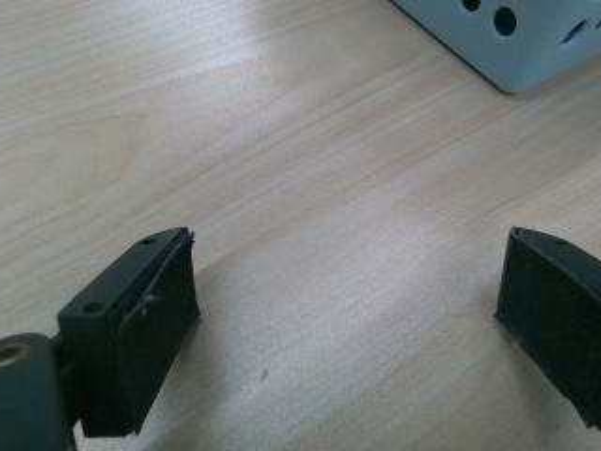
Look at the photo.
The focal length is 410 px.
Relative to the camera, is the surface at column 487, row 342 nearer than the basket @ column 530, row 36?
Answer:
yes
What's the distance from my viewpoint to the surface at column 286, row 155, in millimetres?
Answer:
The camera is 157 mm from the surface at column 286, row 155.
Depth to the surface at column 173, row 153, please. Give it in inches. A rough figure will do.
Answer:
Depth: 6 in.
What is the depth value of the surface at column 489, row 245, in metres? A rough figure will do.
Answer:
Roughly 0.14 m.
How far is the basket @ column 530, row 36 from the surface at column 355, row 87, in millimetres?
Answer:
Around 68 mm, point to point.
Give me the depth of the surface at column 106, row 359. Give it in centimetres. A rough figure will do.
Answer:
That's 6 cm.
